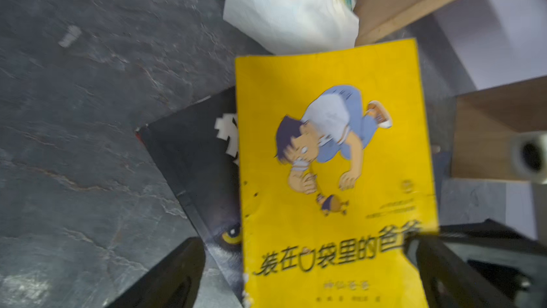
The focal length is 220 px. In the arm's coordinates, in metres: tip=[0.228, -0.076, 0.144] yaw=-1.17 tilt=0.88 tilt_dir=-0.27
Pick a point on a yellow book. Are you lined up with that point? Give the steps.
Yellow book: pixel (335, 163)
Going straight down, the gripper lands at: (219, 212)
Offset right in the image ≈ 0.059 m
Offset up in the image ≈ 0.038 m
Image right, in the arm's axes = (cos(yaw), sin(yaw)) = (cos(-1.17), sin(-1.17)) = (0.390, -0.921)
Image up, in the arm's axes = (-sin(yaw), cos(yaw)) = (0.921, 0.390)
Move = offset right × image right + offset up × image up = 0.059 × (0.390, -0.921) + 0.038 × (0.921, 0.390) = (0.058, -0.040) m
Goal = tip + move = (0.228, -0.076) + (0.058, -0.040) = (0.286, -0.116) m
Length of the move = √(0.058² + (-0.040)²) = 0.070 m
Lined up (within 0.02 m)? 0.070 ≥ 0.02, so no
